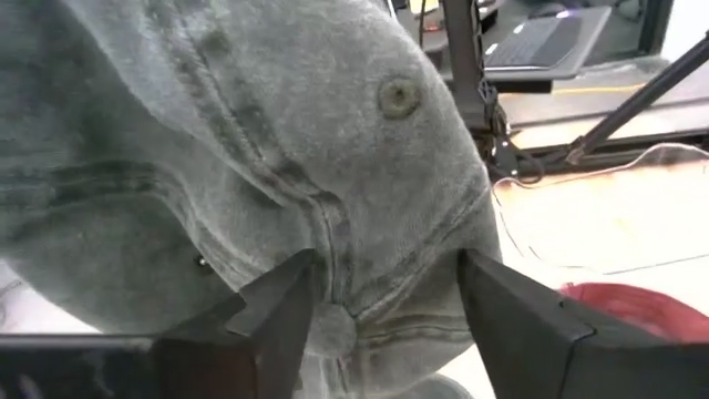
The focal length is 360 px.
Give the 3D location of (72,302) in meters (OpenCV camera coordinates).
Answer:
(-0.098, 0.034, 0.122)

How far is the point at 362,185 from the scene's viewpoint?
3.84 inches

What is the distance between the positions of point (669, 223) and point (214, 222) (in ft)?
2.047

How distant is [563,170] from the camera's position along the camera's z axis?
63.8cm

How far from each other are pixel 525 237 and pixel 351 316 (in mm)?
501

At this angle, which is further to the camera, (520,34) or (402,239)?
(520,34)

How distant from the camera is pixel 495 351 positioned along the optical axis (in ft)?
0.274

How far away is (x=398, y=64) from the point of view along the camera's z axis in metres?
0.089

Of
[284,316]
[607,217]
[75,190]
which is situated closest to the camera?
[284,316]

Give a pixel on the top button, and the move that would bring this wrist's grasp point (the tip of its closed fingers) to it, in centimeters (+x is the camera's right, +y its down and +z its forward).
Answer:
[400,96], offset (0.1, -4.6, -1.8)

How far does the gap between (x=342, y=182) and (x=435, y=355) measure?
67 millimetres

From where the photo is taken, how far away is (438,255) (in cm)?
10.6

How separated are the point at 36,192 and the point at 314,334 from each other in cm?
9.7

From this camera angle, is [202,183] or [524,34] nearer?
[202,183]

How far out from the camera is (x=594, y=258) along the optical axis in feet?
1.577

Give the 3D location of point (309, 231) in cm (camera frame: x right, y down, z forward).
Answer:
(-1.4, 0.8, 10.2)

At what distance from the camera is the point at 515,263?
0.505 m

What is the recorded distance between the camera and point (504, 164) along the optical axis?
64.7cm
